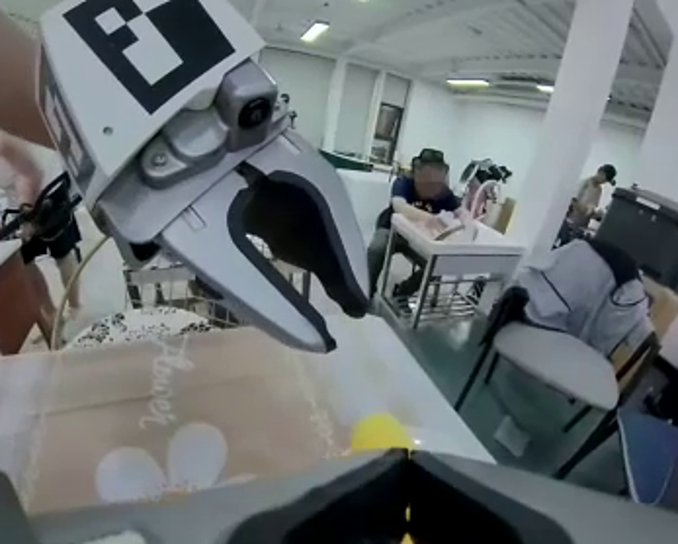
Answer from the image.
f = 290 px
**Question:** Which is the closer of the two, point 671,280 or point 467,294?
**Answer:** Point 671,280.

**Question:** please estimate depth for point 559,316
**Answer:** Around 0.928 m.

**Question:** how far is it point 467,294 to point 286,351
**Answer:** Around 2.026 m.

